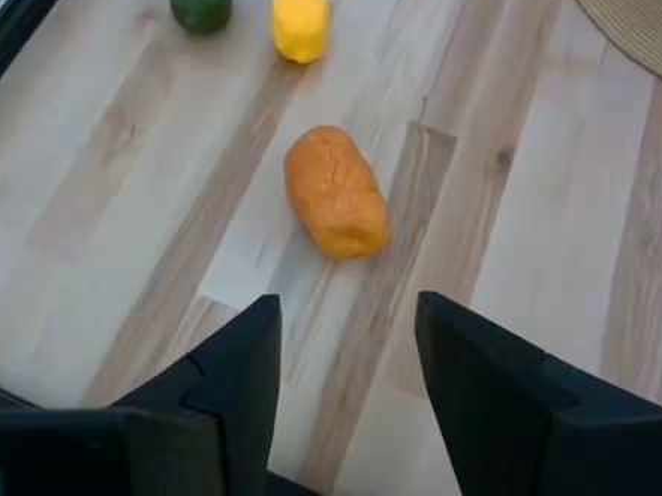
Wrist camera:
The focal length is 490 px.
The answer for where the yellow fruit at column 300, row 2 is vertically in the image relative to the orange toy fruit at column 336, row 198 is up.
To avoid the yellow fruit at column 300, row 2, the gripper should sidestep right.
